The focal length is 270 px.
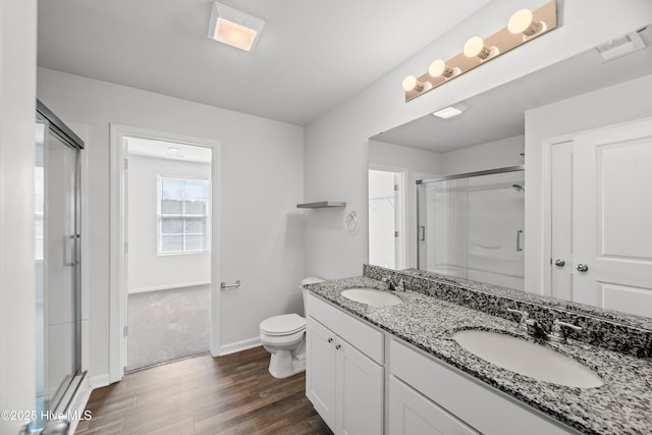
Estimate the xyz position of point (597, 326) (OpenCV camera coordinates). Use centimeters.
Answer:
(99, 40, 97)

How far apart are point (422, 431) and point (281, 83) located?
7.46 feet

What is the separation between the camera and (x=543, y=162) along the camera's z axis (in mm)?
1134

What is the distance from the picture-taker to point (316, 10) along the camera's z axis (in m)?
1.39

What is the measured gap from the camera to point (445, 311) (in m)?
1.33

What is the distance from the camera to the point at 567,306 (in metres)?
1.07

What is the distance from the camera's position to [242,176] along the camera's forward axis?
2.69 m

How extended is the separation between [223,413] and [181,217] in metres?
3.86

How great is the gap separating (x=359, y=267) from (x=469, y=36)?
1.68 meters

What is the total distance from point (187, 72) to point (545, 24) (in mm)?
2138

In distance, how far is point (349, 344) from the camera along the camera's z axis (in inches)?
54.2

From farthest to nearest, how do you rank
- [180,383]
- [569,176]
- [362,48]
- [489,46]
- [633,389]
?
1. [180,383]
2. [362,48]
3. [489,46]
4. [569,176]
5. [633,389]

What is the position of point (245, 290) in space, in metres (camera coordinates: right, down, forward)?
(-0.82, 0.74, 2.68)

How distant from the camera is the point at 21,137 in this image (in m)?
0.50

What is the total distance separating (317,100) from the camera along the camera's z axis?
239 cm

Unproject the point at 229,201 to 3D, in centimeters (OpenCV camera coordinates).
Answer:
(-95, -16, 261)

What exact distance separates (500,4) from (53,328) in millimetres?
3082

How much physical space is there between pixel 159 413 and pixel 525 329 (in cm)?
219

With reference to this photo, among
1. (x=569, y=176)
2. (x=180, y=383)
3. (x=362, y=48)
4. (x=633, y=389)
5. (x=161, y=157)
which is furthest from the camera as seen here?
(x=161, y=157)

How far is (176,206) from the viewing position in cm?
479

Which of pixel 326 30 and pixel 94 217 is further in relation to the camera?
pixel 94 217

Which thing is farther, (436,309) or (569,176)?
(436,309)

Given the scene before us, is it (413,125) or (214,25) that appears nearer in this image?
(214,25)
